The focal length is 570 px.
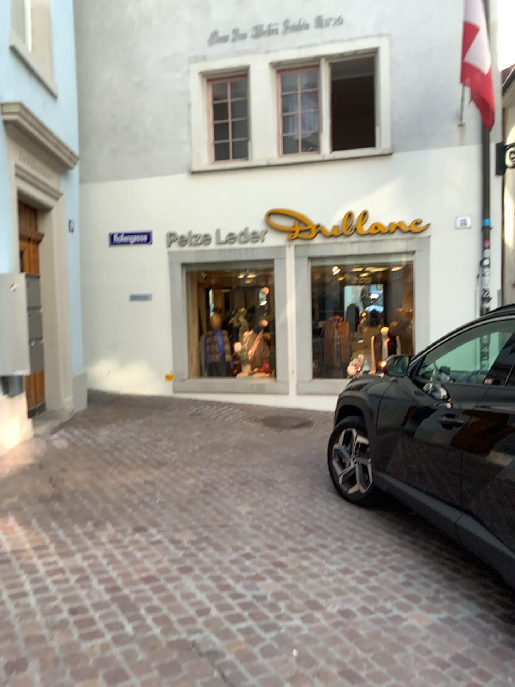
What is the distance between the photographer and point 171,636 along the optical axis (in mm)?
2449

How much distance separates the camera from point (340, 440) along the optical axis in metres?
4.78

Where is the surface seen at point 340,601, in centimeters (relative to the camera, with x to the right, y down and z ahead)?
(42, 132, 290)

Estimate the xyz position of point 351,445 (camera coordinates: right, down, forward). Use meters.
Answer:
(0.76, 0.85, 4.64)

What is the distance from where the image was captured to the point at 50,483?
4.41 meters

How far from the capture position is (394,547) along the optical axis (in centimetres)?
369

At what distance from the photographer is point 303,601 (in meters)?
2.86

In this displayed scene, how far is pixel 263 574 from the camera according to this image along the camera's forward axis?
3117mm

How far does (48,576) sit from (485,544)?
7.72 ft

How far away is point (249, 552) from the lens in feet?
11.1

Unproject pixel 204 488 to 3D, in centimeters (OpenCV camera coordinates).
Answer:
(-44, 118, 456)

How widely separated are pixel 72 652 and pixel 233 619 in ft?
2.36

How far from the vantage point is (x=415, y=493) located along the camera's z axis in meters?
3.48

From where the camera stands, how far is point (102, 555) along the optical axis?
10.5 feet
